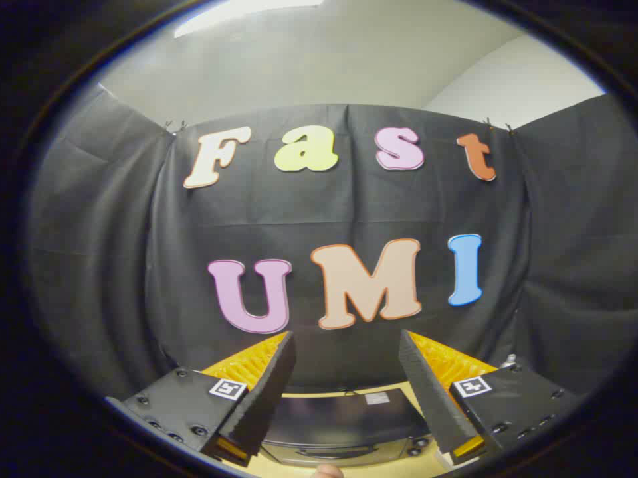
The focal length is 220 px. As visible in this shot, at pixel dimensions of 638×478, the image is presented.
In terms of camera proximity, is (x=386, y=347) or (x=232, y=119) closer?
(x=386, y=347)

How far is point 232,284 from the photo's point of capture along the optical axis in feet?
2.351

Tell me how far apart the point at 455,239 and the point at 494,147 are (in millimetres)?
702

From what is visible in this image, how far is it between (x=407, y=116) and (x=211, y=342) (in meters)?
1.394

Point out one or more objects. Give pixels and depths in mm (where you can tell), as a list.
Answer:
- black plate [177, 401]
- square black-and-white marker [228, 389]: 61 mm

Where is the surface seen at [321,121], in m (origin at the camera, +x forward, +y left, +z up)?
(0.799, 0.010, 0.568)

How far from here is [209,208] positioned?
2.510 ft

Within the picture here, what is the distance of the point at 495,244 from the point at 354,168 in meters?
0.711

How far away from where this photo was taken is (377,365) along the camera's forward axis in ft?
2.159

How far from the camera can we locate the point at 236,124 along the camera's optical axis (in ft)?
2.686

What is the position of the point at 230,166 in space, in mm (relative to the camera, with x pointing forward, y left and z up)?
(785, 363, 333)

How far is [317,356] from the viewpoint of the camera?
2.195ft

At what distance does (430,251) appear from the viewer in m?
0.712

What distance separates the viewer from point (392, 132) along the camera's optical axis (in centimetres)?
78.3

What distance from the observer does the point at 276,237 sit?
28.98 inches

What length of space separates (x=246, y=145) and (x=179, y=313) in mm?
826
